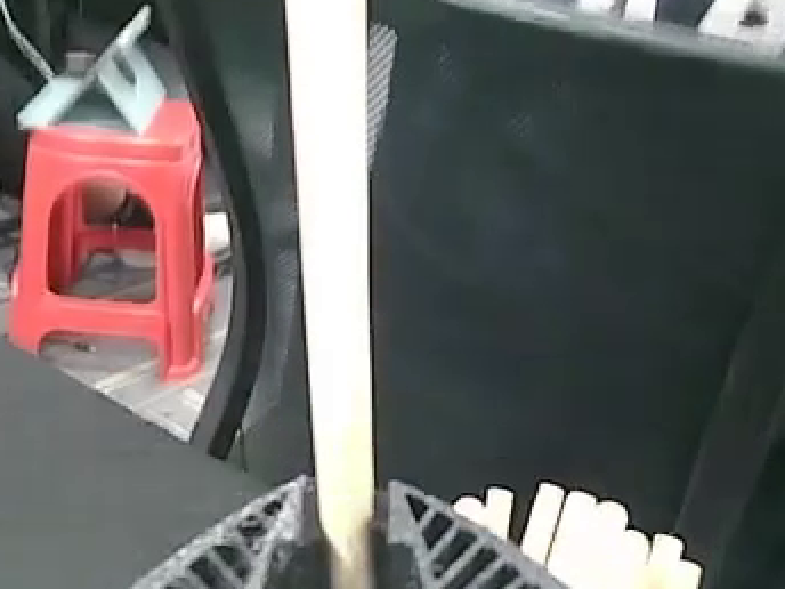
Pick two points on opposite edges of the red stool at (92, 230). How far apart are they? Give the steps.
Actual span ≈ 30.1 cm
Edges: (24, 223), (203, 243)
Apparent span = sqrt((203 - 24)^2 + (243 - 223)^2) = 180 px
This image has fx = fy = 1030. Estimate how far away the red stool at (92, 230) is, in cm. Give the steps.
Depth = focal length * actual span / apparent span = 1030 * 30.1 / 180 = 172.2 cm
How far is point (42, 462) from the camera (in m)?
0.45
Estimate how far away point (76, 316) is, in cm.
182.8
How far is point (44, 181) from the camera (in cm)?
174.2
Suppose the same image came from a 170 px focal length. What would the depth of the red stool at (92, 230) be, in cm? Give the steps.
Depth = focal length * actual span / apparent span = 170 * 30.1 / 180 = 28.4 cm
